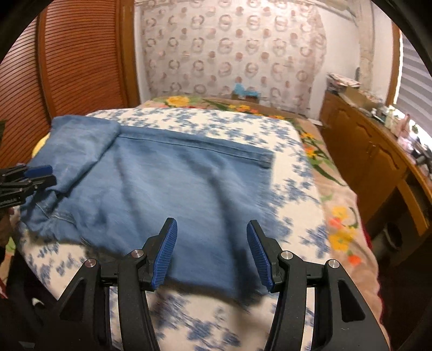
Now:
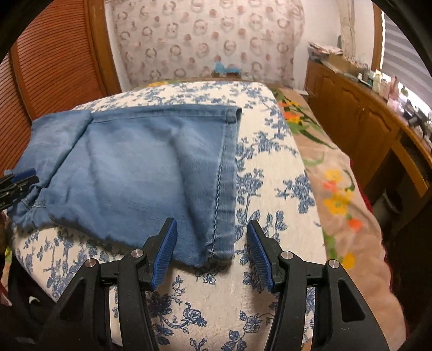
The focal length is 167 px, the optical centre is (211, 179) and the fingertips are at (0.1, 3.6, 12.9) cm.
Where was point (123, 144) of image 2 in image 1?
[159, 171]
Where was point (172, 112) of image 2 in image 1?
[209, 147]
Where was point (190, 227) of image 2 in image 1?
[230, 265]
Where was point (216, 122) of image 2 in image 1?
[252, 165]
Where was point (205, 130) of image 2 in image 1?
[242, 172]
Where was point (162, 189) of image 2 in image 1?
[206, 229]
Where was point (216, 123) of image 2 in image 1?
[252, 166]
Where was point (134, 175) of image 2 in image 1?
[175, 210]
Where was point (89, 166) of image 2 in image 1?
[122, 188]
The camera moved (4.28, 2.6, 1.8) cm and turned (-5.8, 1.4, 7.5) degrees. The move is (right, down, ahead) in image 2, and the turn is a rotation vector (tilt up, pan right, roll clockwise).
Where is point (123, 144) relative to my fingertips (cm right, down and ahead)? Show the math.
Same point in image 1: (159, 171)
Lens distortion: too large to triangulate
Depth ~ 20.5 cm
Right of the camera ~ -12.2 cm
Down from the camera ~ -4.8 cm
Offset = (right, down, depth) - fingertips = (-12.2, -4.8, 20.5) - (0.1, 3.6, 12.9) = (-12.3, -8.4, 7.6) cm
Between the fingers? no
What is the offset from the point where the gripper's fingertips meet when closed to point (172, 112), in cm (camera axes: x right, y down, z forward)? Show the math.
Same point in image 1: (209, 147)
Lens distortion: too large to triangulate
Depth ~ 24.0 cm
Right of the camera ~ -6.0 cm
Down from the camera ~ -10.3 cm
Offset = (right, down, depth) - fingertips = (-6.0, -10.3, 24.0) - (0.1, 3.6, 12.9) = (-6.1, -13.9, 11.1) cm
Between the fingers? no
